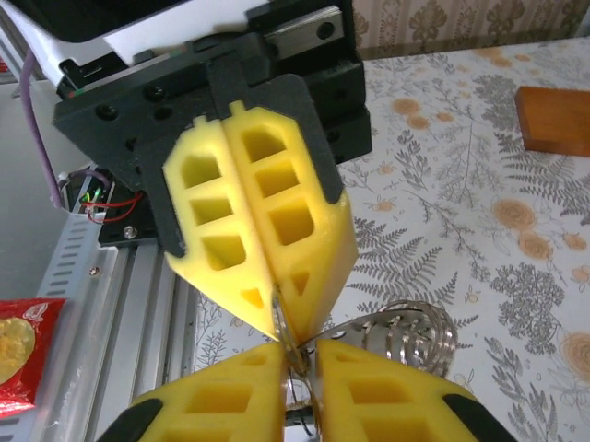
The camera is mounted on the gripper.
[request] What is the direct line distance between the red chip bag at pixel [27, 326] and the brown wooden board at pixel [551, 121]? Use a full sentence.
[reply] Measured in 3D, the distance from the red chip bag at pixel [27, 326] to the brown wooden board at pixel [551, 121] is 59.0 centimeters.
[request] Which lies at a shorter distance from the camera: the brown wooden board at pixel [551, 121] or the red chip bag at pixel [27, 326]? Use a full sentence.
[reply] Weighing the brown wooden board at pixel [551, 121] against the red chip bag at pixel [27, 326] for camera distance, the nearer is the red chip bag.
